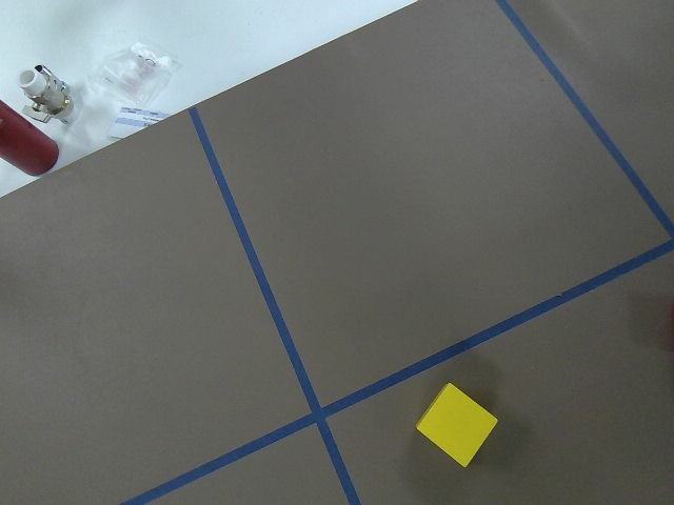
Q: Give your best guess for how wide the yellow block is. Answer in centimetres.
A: Something like 5.4 cm.
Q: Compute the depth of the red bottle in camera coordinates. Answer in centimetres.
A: 69.9 cm from the camera.
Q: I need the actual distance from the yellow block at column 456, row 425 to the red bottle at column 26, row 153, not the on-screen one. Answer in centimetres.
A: It comes to 68.1 cm.
